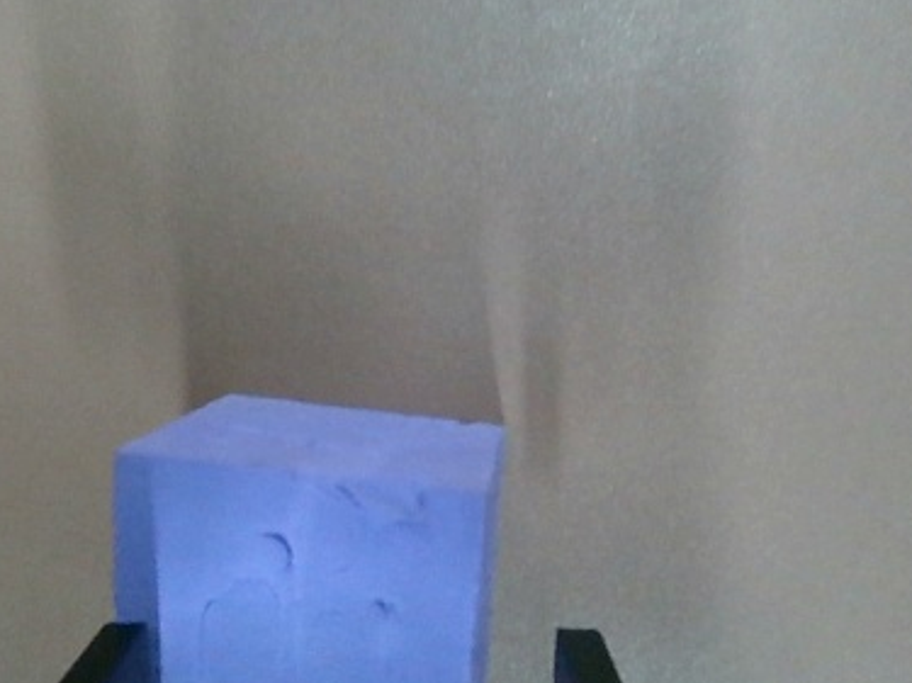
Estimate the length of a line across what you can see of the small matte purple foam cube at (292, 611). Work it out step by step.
Physical span ≈ 6.1 cm
Endpoints: (118, 594), (486, 630)
Span in the image = √((486 − 118)² + (630 − 594)²) = 370 px
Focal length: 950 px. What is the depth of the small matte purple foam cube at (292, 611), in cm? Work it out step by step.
Depth = focal length × physical span ÷ span in the image = 950 × 6.1 ÷ 370 = 15.7 cm
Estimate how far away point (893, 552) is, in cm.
19.7
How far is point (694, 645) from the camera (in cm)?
20.5
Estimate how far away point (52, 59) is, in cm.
20.7
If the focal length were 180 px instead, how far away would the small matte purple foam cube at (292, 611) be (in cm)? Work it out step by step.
Depth = focal length × physical span ÷ span in the image = 180 × 6.1 ÷ 370 = 3.0 cm
